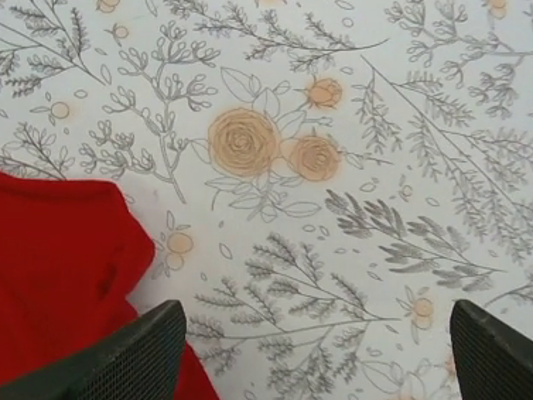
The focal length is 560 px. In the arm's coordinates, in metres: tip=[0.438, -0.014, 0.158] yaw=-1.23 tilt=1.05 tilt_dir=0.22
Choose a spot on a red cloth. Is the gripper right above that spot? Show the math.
Red cloth: pixel (20, 266)
Spot straight below the gripper: (264, 322)
Error right in the picture ≈ -0.122 m
Error up in the picture ≈ 0.027 m
Picture right, in the arm's axes = (cos(yaw), sin(yaw)) = (cos(-1.23), sin(-1.23)) = (0.334, -0.942)
Picture up, in the arm's axes = (-sin(yaw), cos(yaw)) = (0.942, 0.334)
Move = error right × picture right + error up × picture up = -0.122 × (0.334, -0.942) + 0.027 × (0.942, 0.334) = (-0.015, 0.124) m
New position = tip + move = (0.438, -0.014) + (-0.015, 0.124) = (0.423, 0.110) m
Distance to move = √((-0.015)² + 0.124²) = 0.125 m
Lined up (within 0.02 m)? 0.125 ≥ 0.02, so no
